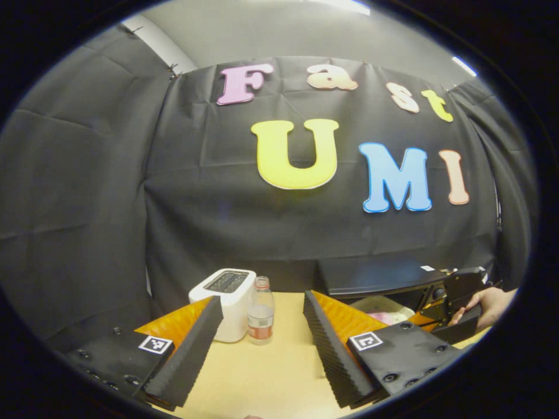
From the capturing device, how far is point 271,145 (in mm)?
709

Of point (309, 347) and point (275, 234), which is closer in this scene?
point (309, 347)

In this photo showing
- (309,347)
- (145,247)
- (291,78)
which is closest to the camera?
(309,347)

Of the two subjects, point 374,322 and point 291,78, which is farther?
point 291,78

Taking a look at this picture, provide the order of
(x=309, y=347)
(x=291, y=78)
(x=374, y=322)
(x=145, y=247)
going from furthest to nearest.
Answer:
(x=291, y=78)
(x=145, y=247)
(x=309, y=347)
(x=374, y=322)

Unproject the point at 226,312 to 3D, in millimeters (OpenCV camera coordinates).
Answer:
(-111, 260, 341)

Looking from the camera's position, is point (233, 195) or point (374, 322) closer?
point (374, 322)

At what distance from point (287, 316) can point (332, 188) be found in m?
0.547

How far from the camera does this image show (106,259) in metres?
0.417

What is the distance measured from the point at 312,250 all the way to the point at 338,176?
1.119ft

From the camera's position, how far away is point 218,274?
0.518m

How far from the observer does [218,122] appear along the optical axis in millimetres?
731

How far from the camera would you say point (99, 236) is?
40.0cm

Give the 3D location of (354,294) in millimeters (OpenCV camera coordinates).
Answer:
(164, 199, 334)

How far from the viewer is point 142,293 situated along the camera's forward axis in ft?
1.801

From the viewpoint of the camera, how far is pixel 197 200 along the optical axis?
70.3cm

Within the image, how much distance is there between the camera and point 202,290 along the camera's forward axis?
0.388m

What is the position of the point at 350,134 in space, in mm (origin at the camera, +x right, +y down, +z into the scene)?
(317, -364, 707)

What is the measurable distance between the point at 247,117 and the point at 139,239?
0.753 m

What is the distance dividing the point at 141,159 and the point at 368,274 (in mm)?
949

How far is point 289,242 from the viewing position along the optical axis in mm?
701

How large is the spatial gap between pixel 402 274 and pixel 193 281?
0.781 m

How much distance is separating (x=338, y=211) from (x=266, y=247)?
0.317 m
